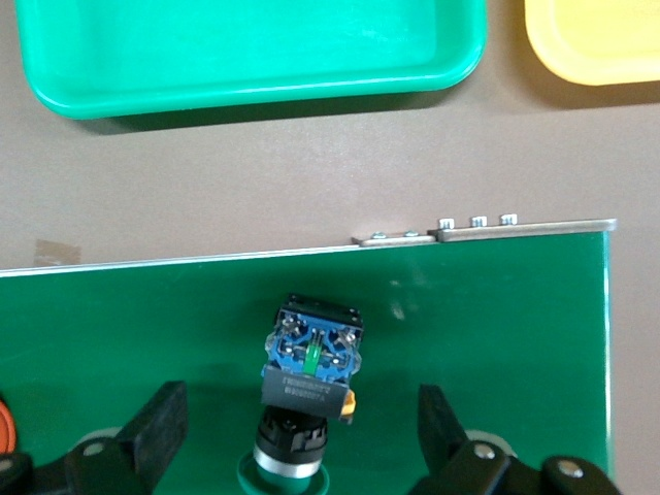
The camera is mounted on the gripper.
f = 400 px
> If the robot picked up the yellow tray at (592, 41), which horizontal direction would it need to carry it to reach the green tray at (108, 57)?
Left
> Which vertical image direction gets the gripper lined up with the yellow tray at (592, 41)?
Up
